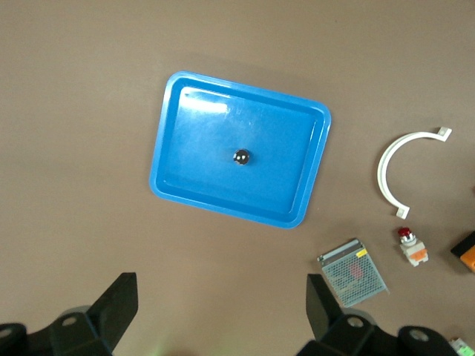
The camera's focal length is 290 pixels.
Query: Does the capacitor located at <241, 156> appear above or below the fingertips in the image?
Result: Above
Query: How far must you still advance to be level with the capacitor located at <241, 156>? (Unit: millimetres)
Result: 411 millimetres
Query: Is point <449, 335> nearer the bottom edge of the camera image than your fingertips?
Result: Yes
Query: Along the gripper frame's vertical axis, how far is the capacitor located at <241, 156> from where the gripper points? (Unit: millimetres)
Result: 76 millimetres up
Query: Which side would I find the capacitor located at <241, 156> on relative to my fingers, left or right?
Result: Right
